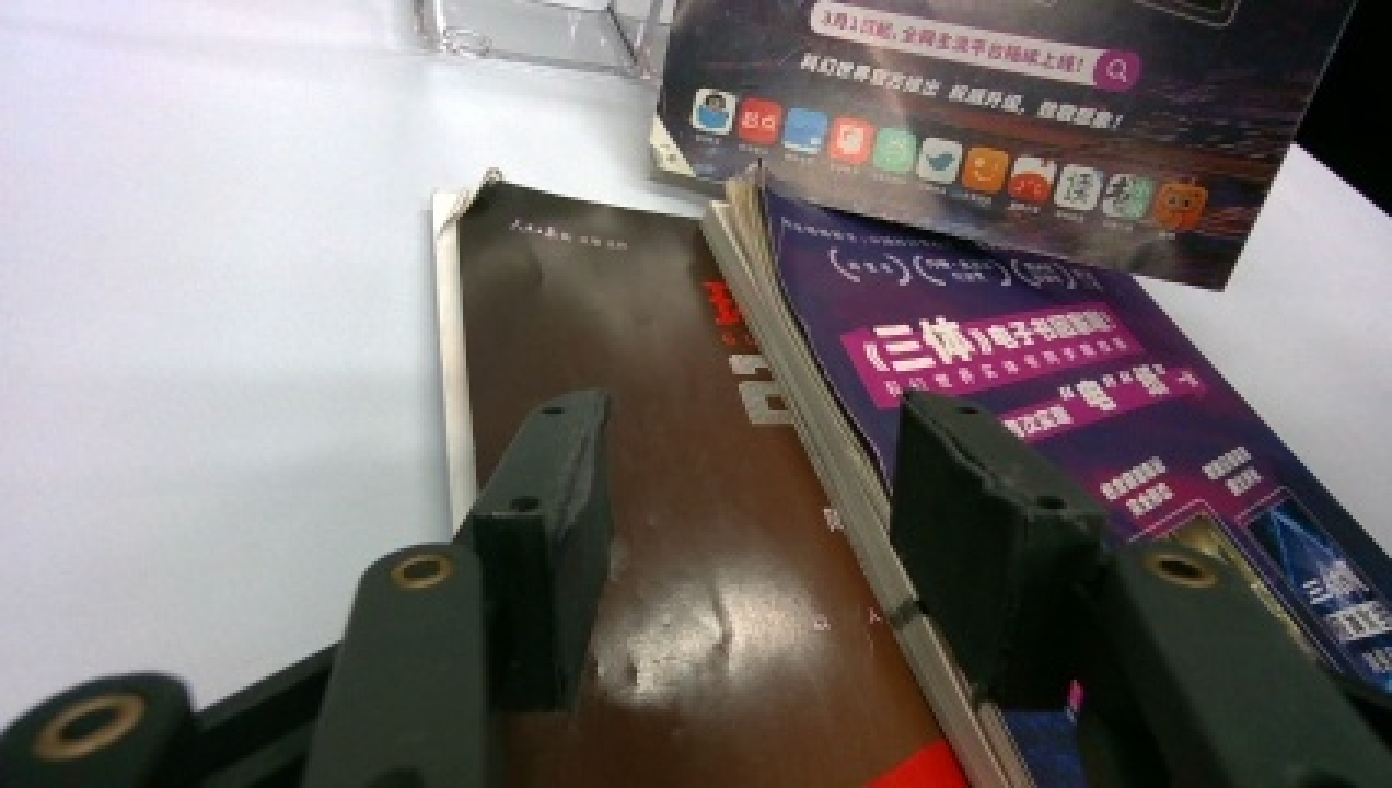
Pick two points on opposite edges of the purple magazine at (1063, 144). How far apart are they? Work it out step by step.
True size ≈ 19.4 cm
Edge pixels: (654, 144), (1288, 144)
Size in pixels = 1288 - 654 = 634 px
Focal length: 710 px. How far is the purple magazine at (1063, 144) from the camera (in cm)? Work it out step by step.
Distance from the camera = focal length * true size / size in pixels = 710 * 19.4 / 634 = 21.7 cm
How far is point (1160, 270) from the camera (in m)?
0.230
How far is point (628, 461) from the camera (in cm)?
15.4
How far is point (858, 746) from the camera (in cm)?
13.1
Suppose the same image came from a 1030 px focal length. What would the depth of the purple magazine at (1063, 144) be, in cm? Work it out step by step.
Distance from the camera = focal length * true size / size in pixels = 1030 * 19.4 / 634 = 31.5 cm
